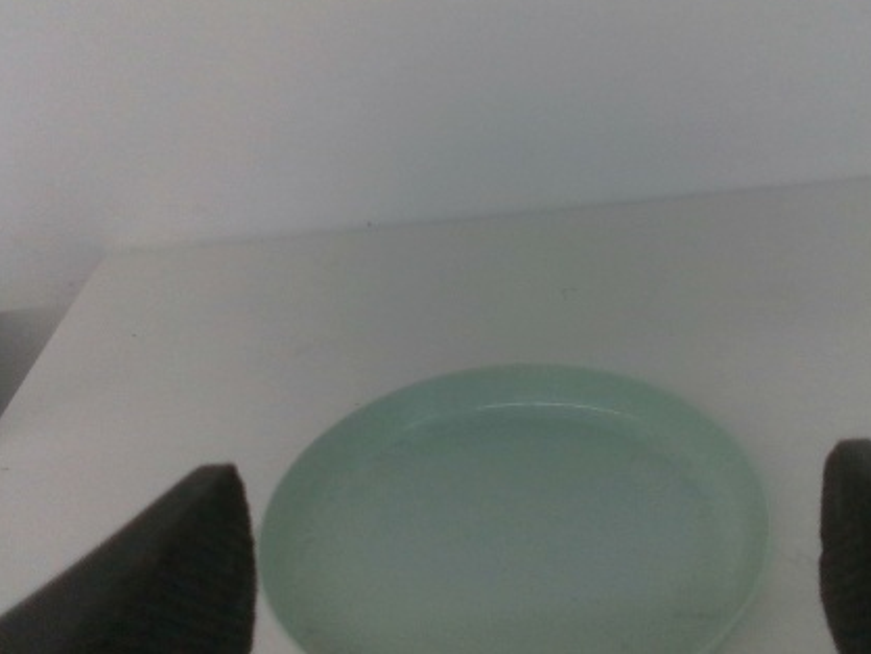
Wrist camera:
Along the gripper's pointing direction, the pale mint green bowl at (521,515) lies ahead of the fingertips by 21.3 cm.
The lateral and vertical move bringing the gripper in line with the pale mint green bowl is 0.2 cm left and 15.4 cm down.
